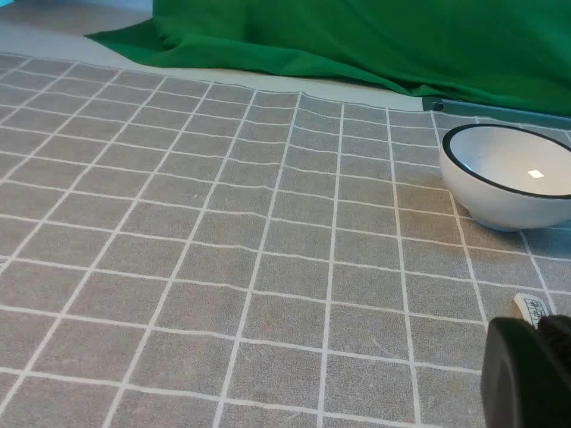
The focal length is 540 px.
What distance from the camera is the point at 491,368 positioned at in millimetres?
110

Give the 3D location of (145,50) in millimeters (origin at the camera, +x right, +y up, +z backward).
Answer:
(-159, 187, -631)

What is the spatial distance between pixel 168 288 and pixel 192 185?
116mm

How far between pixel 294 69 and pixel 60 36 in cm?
28.2

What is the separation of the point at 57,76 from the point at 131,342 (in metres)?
0.379

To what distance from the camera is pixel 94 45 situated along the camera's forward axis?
64.7cm

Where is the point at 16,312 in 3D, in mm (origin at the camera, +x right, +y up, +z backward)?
(-143, -53, -299)

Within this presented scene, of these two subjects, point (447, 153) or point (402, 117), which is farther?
point (402, 117)

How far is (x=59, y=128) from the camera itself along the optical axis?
0.476m

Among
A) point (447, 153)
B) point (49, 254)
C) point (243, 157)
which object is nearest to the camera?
point (49, 254)

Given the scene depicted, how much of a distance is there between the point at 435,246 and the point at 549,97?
0.340 metres

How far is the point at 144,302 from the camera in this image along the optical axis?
0.311m

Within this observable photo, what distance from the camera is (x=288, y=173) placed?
0.446 m

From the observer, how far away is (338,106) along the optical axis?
0.570 meters

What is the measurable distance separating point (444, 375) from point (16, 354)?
0.715 feet

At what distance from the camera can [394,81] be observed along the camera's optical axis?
62.3cm

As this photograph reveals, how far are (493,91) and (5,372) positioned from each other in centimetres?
55.5

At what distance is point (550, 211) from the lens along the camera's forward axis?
0.351m

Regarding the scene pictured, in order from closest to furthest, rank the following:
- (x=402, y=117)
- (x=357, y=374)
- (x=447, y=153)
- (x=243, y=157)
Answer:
(x=357, y=374)
(x=447, y=153)
(x=243, y=157)
(x=402, y=117)

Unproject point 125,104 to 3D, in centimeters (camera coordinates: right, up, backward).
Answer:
(-15.1, 10.4, -52.5)

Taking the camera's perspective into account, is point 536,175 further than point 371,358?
Yes

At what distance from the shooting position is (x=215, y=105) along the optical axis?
0.544 m
